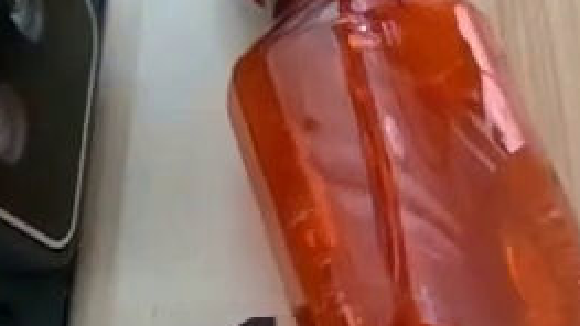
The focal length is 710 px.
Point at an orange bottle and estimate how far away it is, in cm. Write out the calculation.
Pixel: (413, 194)
Opposite edges: (257, 198), (524, 108)
Apparent span = sqrt((524 - 257)^2 + (198 - 108)^2) = 282 px
Actual span: about 4.1 cm
Distance from the camera = focal length * actual span / apparent span = 710 * 4.1 / 282 = 10.3 cm
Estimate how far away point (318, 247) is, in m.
0.10
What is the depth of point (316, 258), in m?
0.10
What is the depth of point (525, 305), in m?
0.10
